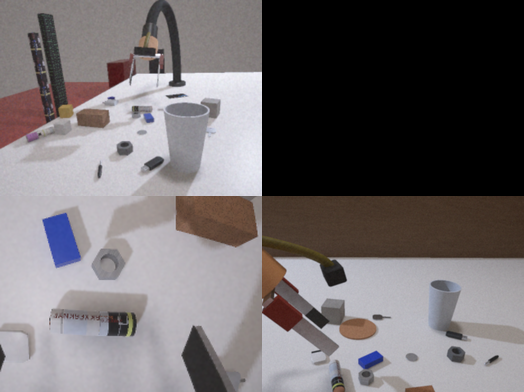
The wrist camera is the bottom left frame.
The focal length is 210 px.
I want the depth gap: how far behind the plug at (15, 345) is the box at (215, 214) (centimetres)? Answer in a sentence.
The depth of the box at (215, 214) exceeds that of the plug at (15, 345) by 2.9 centimetres.

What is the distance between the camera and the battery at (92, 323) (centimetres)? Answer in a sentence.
The camera sees the battery at (92, 323) at a depth of 16.5 centimetres.

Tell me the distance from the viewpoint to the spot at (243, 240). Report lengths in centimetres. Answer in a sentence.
By my estimate, the spot at (243, 240) is 21.8 centimetres from the camera.

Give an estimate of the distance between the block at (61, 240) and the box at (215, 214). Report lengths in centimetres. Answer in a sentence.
distance from the block at (61, 240) to the box at (215, 214) is roughly 15.0 centimetres

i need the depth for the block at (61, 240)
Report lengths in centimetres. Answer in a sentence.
By my estimate, the block at (61, 240) is 17.2 centimetres from the camera.

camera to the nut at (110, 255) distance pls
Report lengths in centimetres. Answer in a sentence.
The distance from the camera to the nut at (110, 255) comes out to 18.7 centimetres.

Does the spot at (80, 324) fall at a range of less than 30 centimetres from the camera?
yes

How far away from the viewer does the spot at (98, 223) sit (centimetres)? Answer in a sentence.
The camera is separated from the spot at (98, 223) by 19.6 centimetres.

